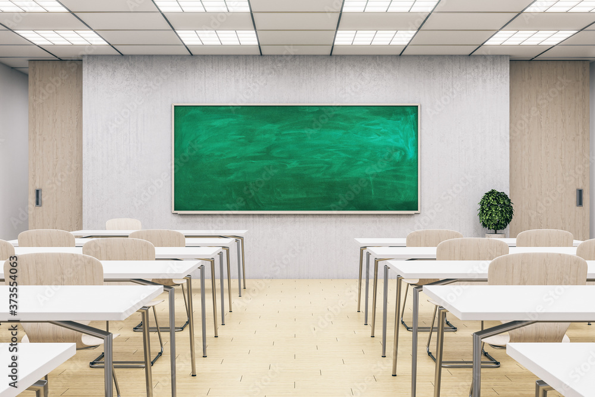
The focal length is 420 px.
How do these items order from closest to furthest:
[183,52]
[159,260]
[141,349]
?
[159,260]
[141,349]
[183,52]

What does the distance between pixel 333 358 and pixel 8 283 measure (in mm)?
1812

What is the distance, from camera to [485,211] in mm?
5109

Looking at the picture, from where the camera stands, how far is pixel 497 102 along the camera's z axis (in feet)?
17.6

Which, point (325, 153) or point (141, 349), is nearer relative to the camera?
point (141, 349)

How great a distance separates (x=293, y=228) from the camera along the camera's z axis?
5.42 m

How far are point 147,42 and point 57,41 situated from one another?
1.09m

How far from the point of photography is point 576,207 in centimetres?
569

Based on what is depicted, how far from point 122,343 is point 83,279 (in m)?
1.37

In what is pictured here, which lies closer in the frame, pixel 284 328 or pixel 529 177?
pixel 284 328

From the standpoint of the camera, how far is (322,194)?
538 cm

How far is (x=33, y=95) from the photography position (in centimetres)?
570

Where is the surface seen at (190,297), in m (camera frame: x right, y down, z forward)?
(-0.60, 0.55, 2.37)

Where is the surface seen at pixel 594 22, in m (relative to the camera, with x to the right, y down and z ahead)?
(3.10, -1.84, 4.40)

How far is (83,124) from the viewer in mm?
5359

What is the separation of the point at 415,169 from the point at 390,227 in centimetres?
80

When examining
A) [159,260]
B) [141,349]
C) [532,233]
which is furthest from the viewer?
[532,233]

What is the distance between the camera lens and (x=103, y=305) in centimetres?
136

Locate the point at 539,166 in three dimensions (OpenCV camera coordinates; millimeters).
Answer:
(3278, -426, 5695)

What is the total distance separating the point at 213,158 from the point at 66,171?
6.95ft

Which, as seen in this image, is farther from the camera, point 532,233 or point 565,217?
point 565,217

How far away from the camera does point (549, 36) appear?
4.83 m

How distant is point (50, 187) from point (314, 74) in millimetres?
3876
